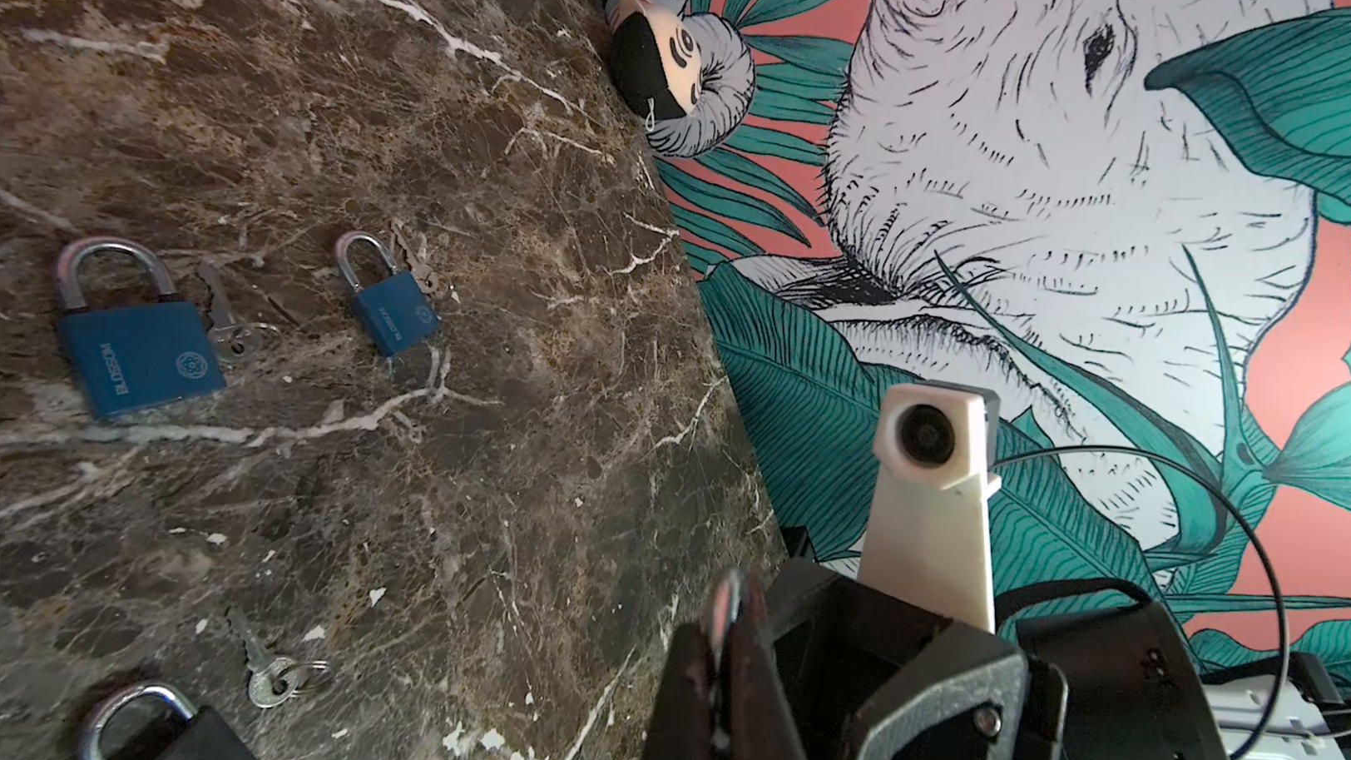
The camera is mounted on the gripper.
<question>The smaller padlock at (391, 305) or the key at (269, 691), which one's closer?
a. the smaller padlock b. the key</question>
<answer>b. the key</answer>
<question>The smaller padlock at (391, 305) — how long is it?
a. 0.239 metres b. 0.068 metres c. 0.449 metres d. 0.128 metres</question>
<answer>b. 0.068 metres</answer>
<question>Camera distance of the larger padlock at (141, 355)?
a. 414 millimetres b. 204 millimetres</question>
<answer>b. 204 millimetres</answer>
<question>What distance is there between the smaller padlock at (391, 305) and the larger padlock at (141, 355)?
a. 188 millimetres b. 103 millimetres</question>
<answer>b. 103 millimetres</answer>
